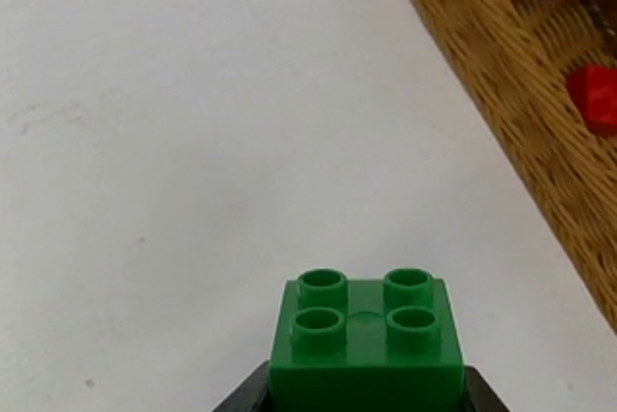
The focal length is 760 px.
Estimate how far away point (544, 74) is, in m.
0.357
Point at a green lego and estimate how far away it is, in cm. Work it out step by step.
Pixel: (368, 368)
Endpoints: (269, 367), (460, 363)
Apparent size = √((460 − 269)² + (367 − 363)²) = 191 px
Real size ≈ 3.0 cm
Distance from the camera = focal length × real size / apparent size = 760 × 3.0 / 191 = 11.9 cm
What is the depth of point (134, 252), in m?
0.330
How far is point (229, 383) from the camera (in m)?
0.341
